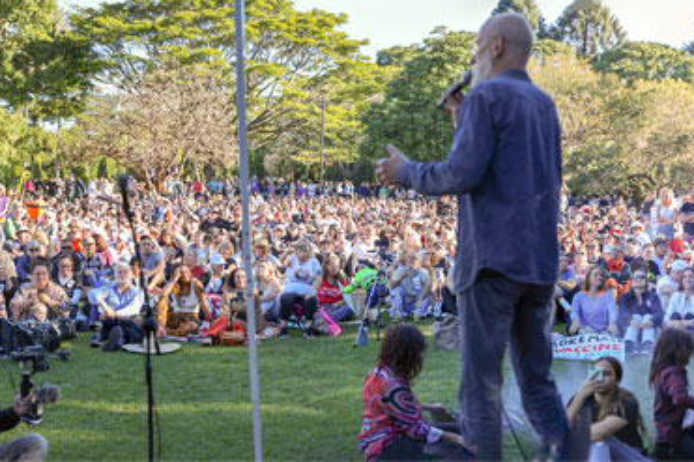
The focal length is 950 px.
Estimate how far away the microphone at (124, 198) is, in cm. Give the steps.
Edge pixels: (123, 173), (129, 222)
Actual span across the line of sight ≈ 19.9 cm
Span in the image = √((129 - 123)² + (222 - 173)²) = 49 px
Depth = focal length · actual span / span in the image = 950 · 19.9 / 49 = 385.8 cm
